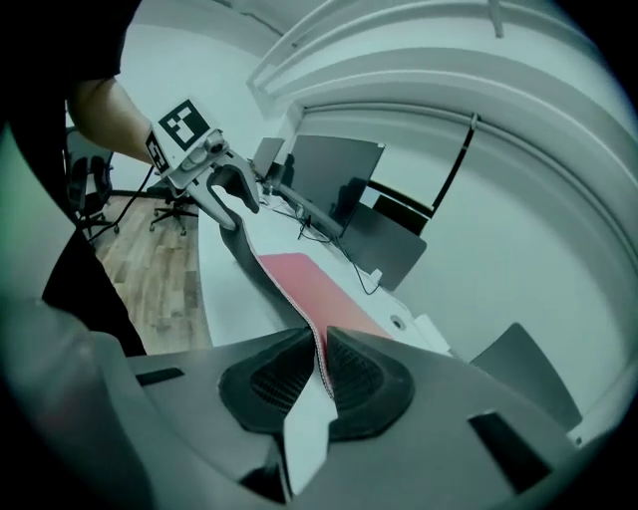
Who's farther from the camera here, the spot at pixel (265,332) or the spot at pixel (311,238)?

spot at pixel (311,238)

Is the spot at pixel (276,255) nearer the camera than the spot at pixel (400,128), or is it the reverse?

spot at pixel (276,255)

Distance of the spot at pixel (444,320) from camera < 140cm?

Yes

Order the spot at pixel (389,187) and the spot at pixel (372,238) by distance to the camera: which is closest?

spot at pixel (372,238)

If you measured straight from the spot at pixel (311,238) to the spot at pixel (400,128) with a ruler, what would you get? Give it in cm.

93.1

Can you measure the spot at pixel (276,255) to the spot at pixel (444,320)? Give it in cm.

84.4

